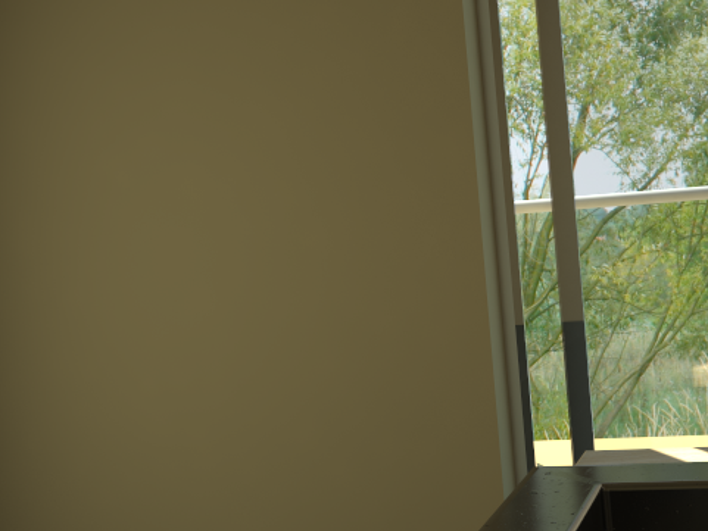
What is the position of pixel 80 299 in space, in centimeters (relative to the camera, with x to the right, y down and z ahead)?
(-83, 10, 409)

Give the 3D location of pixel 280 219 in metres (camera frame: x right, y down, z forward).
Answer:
(-0.21, -0.13, 3.85)

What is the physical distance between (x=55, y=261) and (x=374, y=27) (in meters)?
1.24

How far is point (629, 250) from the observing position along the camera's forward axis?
3.69 m

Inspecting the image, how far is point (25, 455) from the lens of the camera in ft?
13.8

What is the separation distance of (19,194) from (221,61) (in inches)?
30.9

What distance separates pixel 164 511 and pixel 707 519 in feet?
9.60

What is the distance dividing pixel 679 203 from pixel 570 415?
0.70 meters

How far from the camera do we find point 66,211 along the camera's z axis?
13.4 feet

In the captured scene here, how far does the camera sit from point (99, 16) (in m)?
3.99

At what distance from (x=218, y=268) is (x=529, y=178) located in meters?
0.96

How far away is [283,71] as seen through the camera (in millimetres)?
3812

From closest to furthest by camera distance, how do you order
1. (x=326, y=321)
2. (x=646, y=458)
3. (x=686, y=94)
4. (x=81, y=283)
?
(x=646, y=458)
(x=686, y=94)
(x=326, y=321)
(x=81, y=283)

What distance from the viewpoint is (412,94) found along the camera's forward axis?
369cm

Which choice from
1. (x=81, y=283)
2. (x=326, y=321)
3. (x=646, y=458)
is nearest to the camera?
(x=646, y=458)

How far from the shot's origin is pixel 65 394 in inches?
163

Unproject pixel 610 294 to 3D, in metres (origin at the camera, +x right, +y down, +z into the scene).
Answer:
(0.74, 0.09, 3.72)

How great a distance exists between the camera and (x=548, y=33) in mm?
3717

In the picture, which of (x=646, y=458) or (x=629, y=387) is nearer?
(x=646, y=458)

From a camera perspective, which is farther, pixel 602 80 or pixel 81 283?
pixel 81 283

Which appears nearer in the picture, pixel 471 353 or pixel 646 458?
pixel 646 458

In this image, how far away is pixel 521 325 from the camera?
3.80m

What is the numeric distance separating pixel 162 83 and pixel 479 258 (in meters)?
1.09
